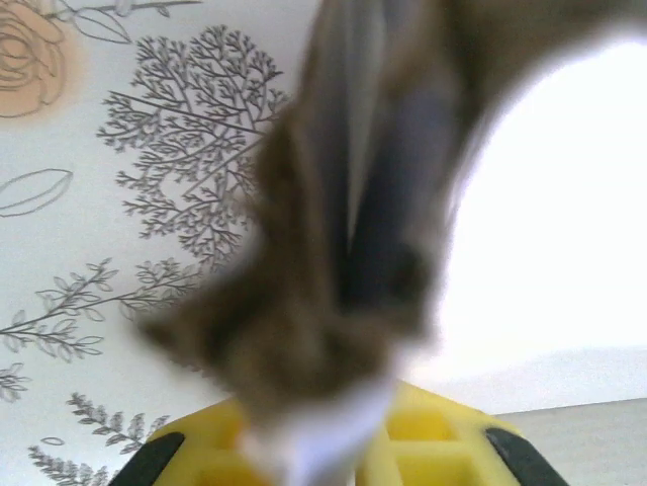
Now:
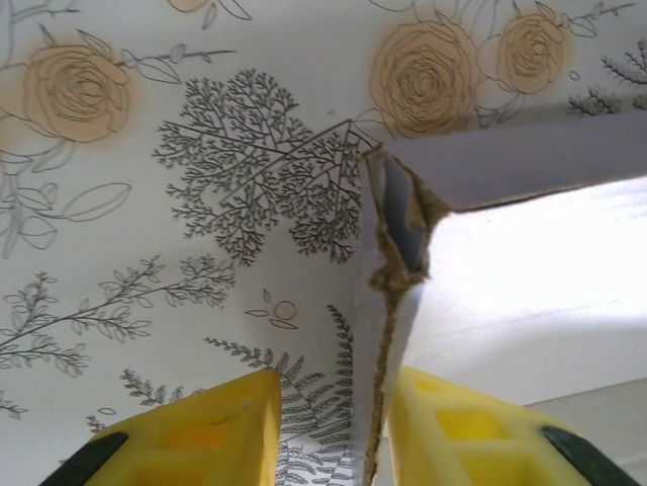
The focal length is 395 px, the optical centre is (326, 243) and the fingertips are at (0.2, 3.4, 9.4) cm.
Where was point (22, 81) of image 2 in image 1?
out of view
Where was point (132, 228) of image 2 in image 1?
[76, 225]
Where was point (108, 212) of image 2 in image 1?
[44, 205]
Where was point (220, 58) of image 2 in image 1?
[181, 11]
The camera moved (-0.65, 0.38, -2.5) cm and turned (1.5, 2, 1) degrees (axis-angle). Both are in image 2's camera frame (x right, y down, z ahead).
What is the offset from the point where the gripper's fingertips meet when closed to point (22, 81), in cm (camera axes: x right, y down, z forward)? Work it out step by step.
In image 1: out of view, so can't triangulate
Depth by eye ≈ 10.7 cm
Right of the camera = (x − centre x) × depth / focal length = (22 − 326) × 10.7 / 395 = -8.2 cm
Down from the camera = (y − centre y) × depth / focal length = (81 − 243) × 10.7 / 395 = -4.4 cm
Offset = (right, down, depth) − fingertips = (-8.2, -4.4, 10.7) − (0.2, 3.4, 9.4) = (-8.4, -7.8, 1.3) cm
Between the fingers? no
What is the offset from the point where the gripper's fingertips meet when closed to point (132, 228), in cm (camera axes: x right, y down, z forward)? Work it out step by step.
In image 1: (76, 225)
Lens distortion: small
Without the rotation = (76, 225) rotated by (-1.5, -2, -1) degrees = (56, 240)
Shift in x = 56 − 132 = -76 px
Pixels from centre = 56 − 326 = -270 px
Depth = (focal length × move right − pixels from centre × move ahead) / shift = (395 × (-0.65) − (-270) × (-2.5)) / (-76) = (-256.75 − 675) / (-76) = -931.75 / (-76) = 12.3 cm
Right of the camera = (x − centre x) × depth / focal length = (132 − 326) × 12.3 / 395 = -6.0 cm
Down from the camera = (y − centre y) × depth / focal length = (228 − 243) × 12.3 / 395 = -0.5 cm
Offset = (right, down, depth) − fingertips = (-6.0, -0.5, 12.3) − (0.2, 3.4, 9.4) = (-6.2, -3.9, 2.9) cm
Between the fingers? no
